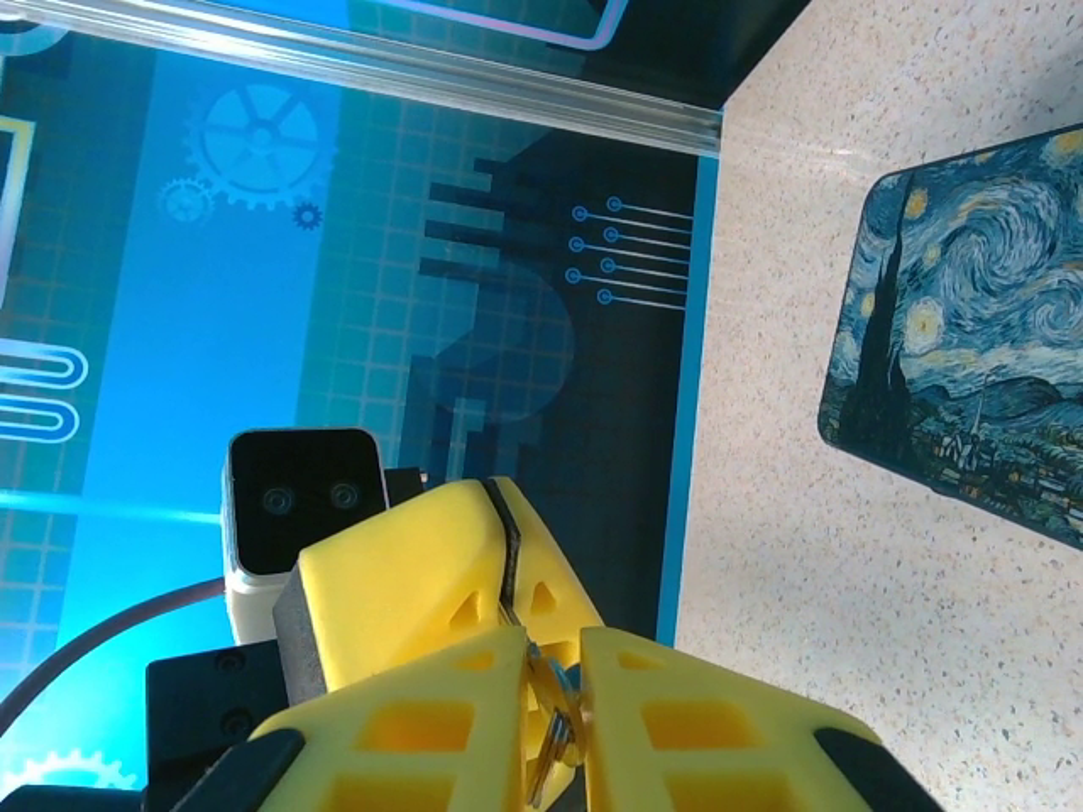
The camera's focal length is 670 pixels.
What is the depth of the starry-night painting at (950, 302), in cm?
26.6
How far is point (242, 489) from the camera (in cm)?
18.1
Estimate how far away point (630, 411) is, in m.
0.75
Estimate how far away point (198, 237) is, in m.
0.69
